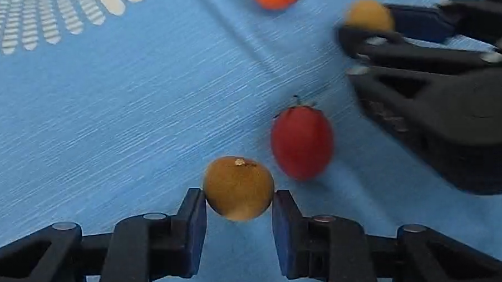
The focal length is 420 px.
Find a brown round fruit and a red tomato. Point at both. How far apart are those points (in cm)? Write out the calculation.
Brown round fruit: at (239, 188), depth ~ 14.0 cm
Red tomato: at (300, 130), depth ~ 18.3 cm
Offset across the image ~ 3.2 cm
Depth offset = 18.3 - 14.0 = 4.3 cm
Straight-line distance = sqrt(offset across the image**2 + depth offset**2) = sqrt(3.2**2 + 4.3**2) = 5.4 cm
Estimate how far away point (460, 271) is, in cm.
7.7
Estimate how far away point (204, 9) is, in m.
0.240
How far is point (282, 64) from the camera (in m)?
0.222
